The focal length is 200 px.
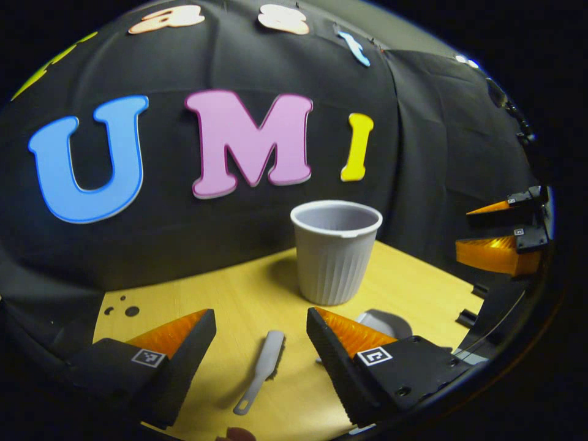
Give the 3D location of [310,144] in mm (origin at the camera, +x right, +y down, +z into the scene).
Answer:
(55, -250, 532)

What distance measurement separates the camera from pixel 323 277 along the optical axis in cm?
42.4

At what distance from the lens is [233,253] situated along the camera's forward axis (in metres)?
0.579

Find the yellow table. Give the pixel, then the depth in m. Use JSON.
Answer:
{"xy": [211, 294], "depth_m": 0.494}

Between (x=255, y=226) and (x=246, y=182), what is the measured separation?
0.517 ft

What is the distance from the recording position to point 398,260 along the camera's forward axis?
667 mm

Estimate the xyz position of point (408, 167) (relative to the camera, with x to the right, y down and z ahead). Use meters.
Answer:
(0.573, -0.289, 0.815)

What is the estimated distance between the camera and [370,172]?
2.362ft

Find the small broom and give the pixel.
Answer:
[260, 367]

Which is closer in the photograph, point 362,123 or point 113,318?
point 113,318

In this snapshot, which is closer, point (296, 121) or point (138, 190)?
point (138, 190)

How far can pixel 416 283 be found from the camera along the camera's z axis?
1.712 ft

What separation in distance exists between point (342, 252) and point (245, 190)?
0.993 ft

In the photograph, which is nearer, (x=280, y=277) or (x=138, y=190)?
(x=138, y=190)

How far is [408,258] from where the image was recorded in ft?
2.202

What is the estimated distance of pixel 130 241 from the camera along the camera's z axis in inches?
15.10

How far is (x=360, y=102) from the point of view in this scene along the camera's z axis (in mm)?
537

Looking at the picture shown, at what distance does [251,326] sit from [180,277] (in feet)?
0.980

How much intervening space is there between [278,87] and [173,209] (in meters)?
0.455
